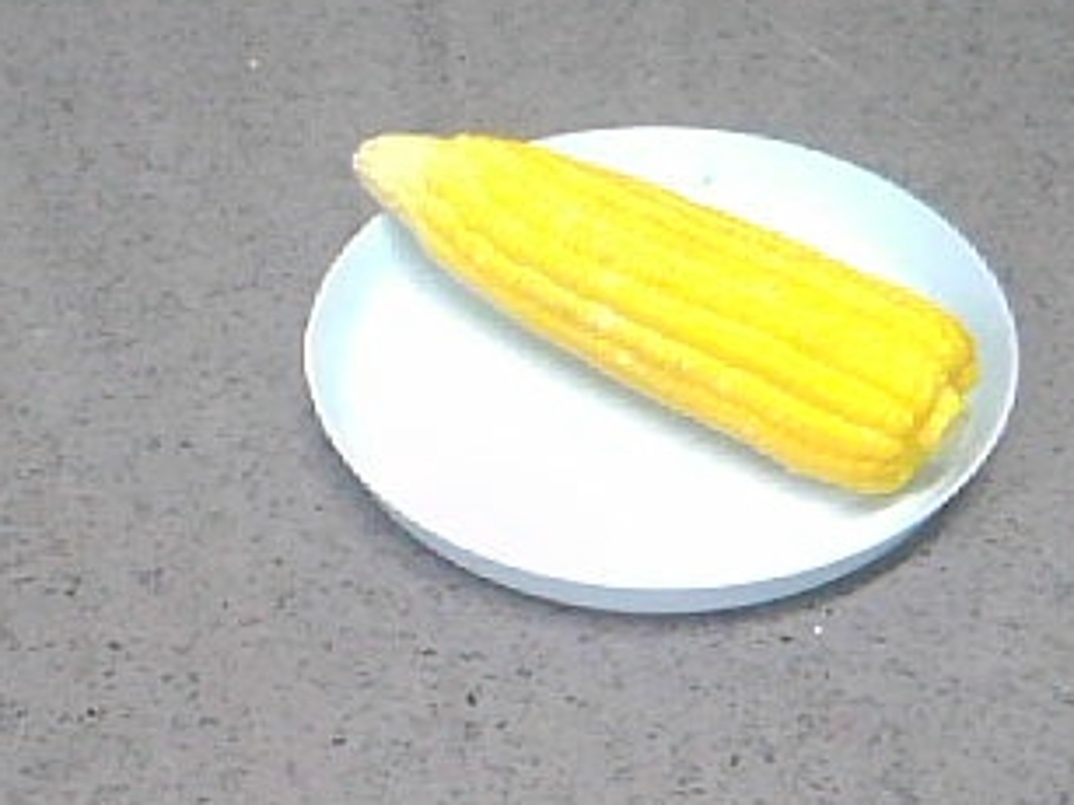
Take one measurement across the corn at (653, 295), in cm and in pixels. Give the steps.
Actual size ≈ 4.8 cm
Endpoints: (616, 380), (694, 204)
Apparent size = √((694 − 616)² + (380 − 204)²) = 193 px
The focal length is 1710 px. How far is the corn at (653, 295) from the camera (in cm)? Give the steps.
Distance = focal length × actual size ÷ apparent size = 1710 × 4.8 ÷ 193 = 42.5 cm
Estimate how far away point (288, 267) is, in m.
0.509
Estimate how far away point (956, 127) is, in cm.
52.9
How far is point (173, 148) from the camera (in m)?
0.551
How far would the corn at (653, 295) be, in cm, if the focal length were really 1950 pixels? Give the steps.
Distance = focal length × actual size ÷ apparent size = 1950 × 4.8 ÷ 193 = 48.5 cm
